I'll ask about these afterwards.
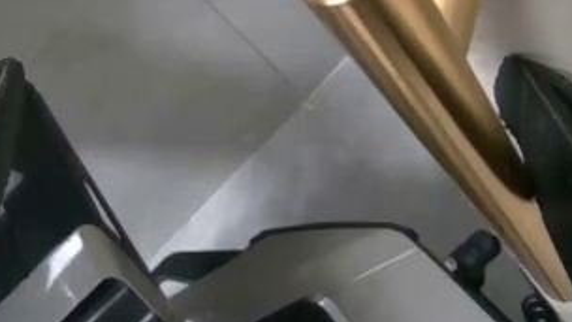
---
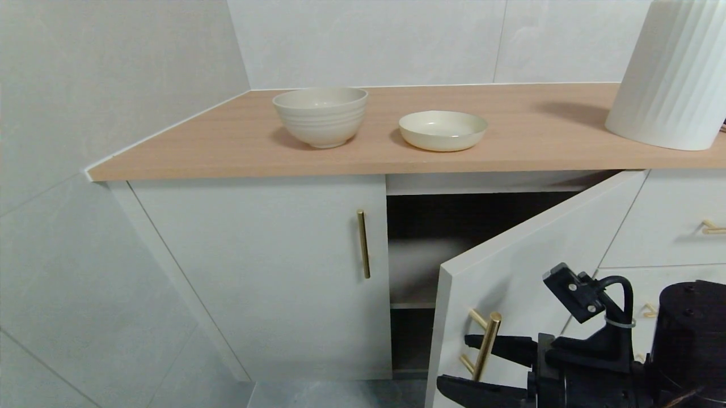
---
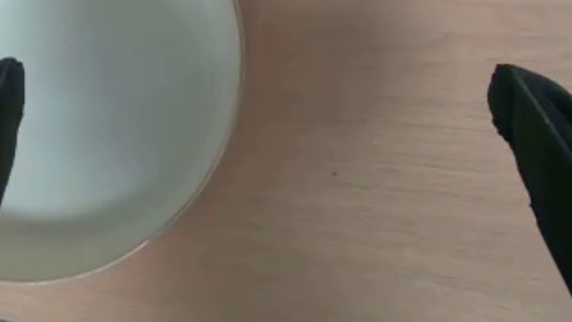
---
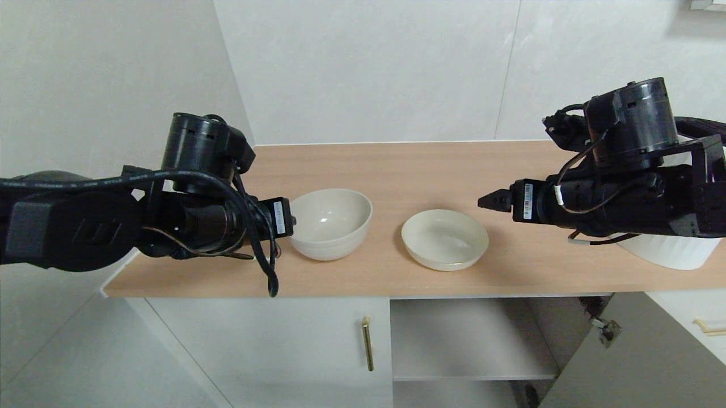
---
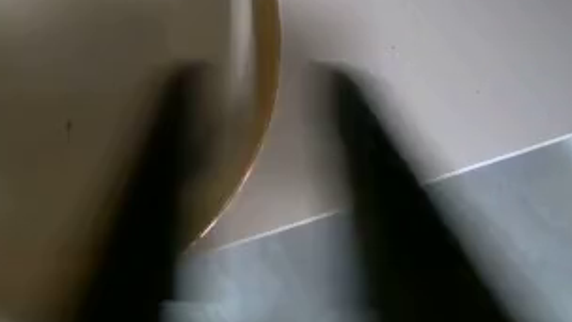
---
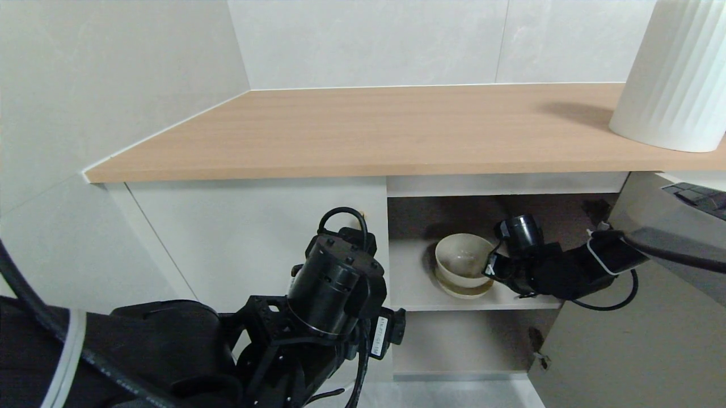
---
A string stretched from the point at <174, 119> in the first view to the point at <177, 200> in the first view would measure 15.8 centimeters.
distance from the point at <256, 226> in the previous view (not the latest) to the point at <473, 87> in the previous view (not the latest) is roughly 7.2 centimeters
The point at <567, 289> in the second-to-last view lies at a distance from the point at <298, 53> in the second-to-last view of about 47.4 centimeters.
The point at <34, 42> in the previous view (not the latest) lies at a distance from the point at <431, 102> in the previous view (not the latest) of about 11.3 centimeters.
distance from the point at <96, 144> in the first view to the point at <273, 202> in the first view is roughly 27.0 centimeters
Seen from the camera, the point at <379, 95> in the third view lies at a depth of 20.3 centimeters.
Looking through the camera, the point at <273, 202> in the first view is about 90.9 centimeters away.
